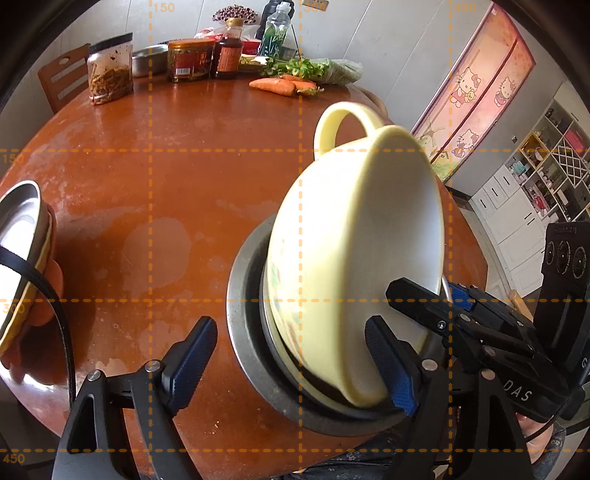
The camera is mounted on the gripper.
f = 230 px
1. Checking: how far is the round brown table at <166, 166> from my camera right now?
It's about 18.8 centimetres away.
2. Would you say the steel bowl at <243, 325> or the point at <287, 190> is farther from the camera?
The point at <287, 190> is further away.
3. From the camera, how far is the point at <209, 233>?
It's about 16.5 centimetres away.
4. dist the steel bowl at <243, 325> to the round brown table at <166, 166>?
Straight line: 18.5 centimetres.
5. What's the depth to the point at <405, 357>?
Somewhere near 7.2 centimetres.
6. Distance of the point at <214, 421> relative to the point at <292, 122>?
Best guess: 36.6 centimetres.
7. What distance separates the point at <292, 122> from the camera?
30.2 centimetres or so.
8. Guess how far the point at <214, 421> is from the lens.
About 10.2 centimetres from the camera.
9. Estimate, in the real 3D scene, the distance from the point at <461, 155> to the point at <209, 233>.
Roughly 242.6 centimetres in a straight line.
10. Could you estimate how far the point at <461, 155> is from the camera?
Roughly 158.3 centimetres from the viewpoint.
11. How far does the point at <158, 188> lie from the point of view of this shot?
Depth: 17.3 centimetres.
